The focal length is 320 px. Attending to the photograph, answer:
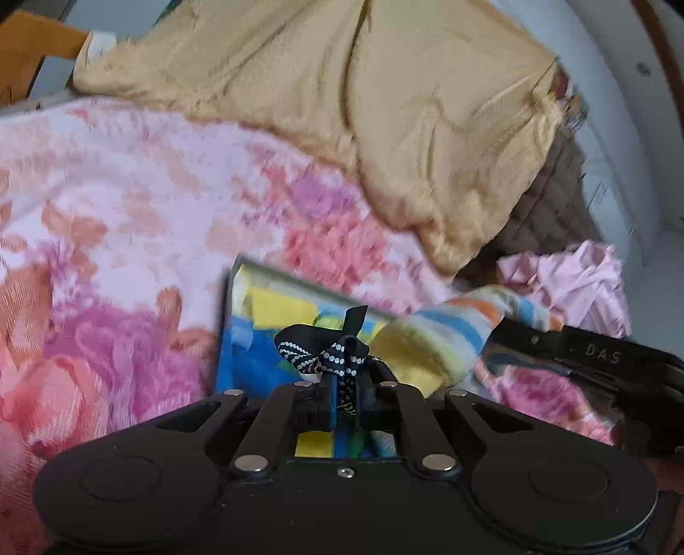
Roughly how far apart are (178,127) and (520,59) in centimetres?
133.0

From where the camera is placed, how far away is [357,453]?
0.23 m

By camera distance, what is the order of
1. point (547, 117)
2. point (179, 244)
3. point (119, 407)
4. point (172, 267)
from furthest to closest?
point (547, 117)
point (179, 244)
point (172, 267)
point (119, 407)

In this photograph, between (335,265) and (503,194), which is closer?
(335,265)

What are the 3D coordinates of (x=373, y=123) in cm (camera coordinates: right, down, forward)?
(7.2, -44.5, 74.6)

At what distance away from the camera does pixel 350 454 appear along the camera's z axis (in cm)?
22.9

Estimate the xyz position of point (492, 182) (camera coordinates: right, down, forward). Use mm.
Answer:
(388, -295, 744)

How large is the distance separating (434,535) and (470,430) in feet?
0.12

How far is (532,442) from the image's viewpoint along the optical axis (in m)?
0.06

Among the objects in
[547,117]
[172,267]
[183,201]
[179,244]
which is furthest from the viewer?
[547,117]

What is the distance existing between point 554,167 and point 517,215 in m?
0.21

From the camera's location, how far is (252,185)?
480mm

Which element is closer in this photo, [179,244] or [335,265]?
[179,244]

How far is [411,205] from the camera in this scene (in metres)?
0.65

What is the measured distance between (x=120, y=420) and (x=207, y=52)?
2.791 feet

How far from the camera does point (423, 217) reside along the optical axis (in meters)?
0.67

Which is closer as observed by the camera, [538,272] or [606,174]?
[538,272]

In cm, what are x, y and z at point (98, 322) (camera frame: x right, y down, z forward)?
(-13.6, 1.5, 13.7)

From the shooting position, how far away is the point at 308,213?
0.55m

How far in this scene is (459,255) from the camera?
73.5 centimetres

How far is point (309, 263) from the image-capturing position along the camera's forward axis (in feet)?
1.56

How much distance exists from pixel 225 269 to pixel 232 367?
0.541ft

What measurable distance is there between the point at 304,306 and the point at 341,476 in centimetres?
31.7
